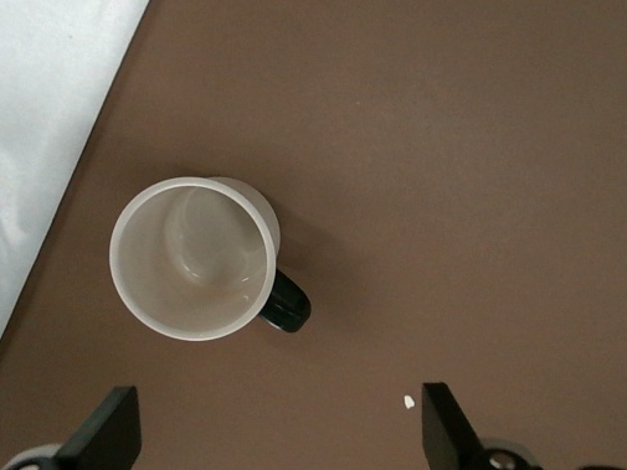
I'd like the distance from the camera to the point at 477,146. (in cm) Answer in JSON.
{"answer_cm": 34.0}
Depth of the point at 414,125 from the viewer in cm? Answer in JSON.
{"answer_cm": 33.9}
Let me know the depth of the point at 56,154. (in cm) Answer in JSON.
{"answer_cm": 34.6}
Not the pixel distance, the real one: how far is the point at 414,125 from the point at 515,124 in cm? Answer in JSON.
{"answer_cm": 7.2}
Tell me the distance between the point at 210,459 and the point at 211,36. (in cm) Answer in JSON.
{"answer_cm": 32.2}
